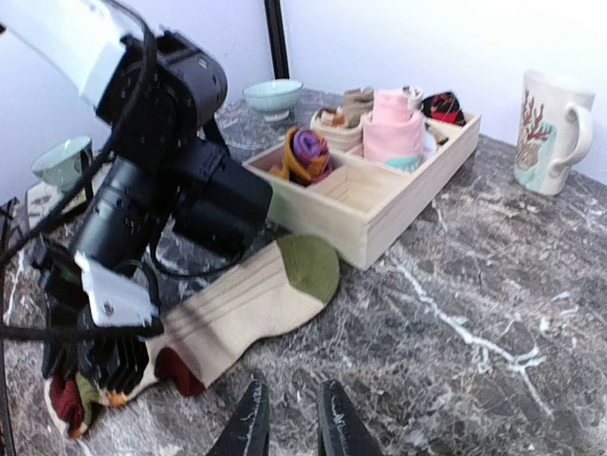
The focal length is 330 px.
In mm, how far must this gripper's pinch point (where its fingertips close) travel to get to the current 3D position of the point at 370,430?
108

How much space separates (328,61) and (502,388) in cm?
72.5

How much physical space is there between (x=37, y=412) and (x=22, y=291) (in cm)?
17.7

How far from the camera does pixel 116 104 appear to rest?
0.548 ft

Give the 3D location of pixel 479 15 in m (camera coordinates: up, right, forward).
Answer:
(0.343, 0.299, 0.388)

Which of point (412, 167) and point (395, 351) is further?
point (412, 167)

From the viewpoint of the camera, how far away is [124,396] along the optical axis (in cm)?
18.6

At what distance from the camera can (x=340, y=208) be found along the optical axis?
251 millimetres

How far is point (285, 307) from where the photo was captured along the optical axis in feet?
0.786

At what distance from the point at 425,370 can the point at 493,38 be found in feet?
1.651

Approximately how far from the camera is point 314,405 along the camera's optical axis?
7.19 inches

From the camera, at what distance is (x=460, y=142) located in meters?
0.349

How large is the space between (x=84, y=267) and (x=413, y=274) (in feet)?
0.799

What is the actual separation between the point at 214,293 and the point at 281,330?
0.221 feet

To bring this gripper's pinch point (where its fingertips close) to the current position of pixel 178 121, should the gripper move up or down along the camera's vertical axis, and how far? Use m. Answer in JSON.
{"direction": "up", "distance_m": 0.113}

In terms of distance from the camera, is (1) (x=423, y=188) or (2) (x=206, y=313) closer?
(2) (x=206, y=313)

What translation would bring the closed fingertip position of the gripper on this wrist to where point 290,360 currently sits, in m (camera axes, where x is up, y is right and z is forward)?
(-0.038, -0.003, 0.117)

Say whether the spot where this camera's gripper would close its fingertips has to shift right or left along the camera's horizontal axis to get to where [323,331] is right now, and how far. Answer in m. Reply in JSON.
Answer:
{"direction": "right", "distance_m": 0.021}

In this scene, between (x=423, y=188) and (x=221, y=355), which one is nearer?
(x=221, y=355)

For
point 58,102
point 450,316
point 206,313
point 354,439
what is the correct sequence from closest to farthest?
point 354,439, point 450,316, point 206,313, point 58,102

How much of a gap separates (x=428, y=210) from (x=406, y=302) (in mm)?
127

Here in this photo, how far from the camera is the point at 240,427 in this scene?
0.066 metres

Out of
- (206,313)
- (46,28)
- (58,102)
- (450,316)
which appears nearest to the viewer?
(46,28)

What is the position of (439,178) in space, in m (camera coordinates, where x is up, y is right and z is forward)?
(0.055, 0.159, 0.329)

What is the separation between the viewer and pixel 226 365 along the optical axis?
211 millimetres

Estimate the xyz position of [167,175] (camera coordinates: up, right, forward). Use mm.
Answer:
(36, -86, 207)

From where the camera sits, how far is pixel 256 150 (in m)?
0.481
